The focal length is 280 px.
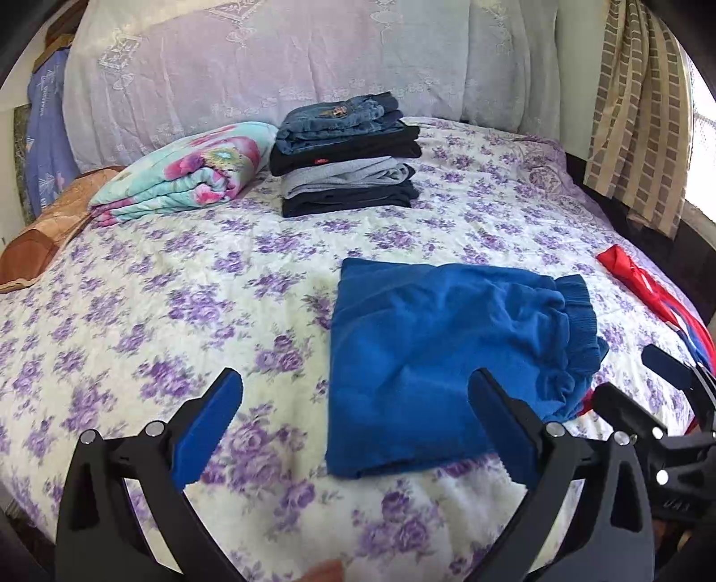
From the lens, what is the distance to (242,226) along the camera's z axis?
15.69 inches

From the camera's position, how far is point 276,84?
0.639 meters

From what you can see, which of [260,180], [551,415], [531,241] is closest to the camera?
[551,415]

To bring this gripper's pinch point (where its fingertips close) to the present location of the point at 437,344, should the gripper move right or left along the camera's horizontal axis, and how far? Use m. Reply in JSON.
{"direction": "right", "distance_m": 0.056}

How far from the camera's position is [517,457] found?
6.3 centimetres

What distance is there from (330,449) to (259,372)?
3.94 inches

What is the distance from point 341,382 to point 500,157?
815 millimetres

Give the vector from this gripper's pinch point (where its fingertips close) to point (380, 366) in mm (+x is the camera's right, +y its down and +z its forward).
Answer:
(17, 10, 37)

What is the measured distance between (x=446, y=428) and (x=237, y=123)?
90.2cm

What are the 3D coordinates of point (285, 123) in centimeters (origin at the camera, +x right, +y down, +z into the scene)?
(-12.8, -31.7, 42.8)

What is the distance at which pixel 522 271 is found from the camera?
0.206 metres

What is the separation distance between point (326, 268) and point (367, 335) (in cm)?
16.5

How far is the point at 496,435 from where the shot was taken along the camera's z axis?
0.079 metres

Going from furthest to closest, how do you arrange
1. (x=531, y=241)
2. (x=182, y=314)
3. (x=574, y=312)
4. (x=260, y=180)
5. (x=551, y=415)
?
(x=260, y=180)
(x=531, y=241)
(x=182, y=314)
(x=574, y=312)
(x=551, y=415)

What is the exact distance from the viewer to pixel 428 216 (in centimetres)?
45.0

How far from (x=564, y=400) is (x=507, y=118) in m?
0.974

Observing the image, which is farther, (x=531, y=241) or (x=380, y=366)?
(x=531, y=241)

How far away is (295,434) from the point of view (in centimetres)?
16.8

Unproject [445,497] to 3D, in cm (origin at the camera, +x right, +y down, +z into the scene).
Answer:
(5.6, 12.4, 12.8)

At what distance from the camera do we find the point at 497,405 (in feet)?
0.268

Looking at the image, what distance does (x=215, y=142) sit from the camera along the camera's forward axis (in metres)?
0.514

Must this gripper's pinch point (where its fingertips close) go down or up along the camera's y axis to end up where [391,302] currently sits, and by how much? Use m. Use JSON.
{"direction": "up", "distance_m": 0.029}

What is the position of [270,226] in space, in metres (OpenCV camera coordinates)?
(-0.132, -0.108, 0.411)

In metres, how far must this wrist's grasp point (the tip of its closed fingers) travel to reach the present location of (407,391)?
0.043

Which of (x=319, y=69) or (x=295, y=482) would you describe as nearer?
(x=295, y=482)

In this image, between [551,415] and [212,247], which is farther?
[212,247]

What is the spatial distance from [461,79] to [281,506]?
1.018 metres
